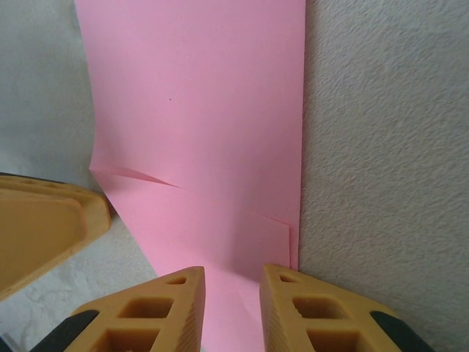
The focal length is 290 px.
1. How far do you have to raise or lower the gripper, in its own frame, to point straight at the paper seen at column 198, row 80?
It's 5.8cm up in the gripper's frame.
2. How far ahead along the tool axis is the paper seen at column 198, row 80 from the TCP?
Looks like 2.6cm.
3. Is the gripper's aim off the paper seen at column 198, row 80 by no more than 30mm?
No
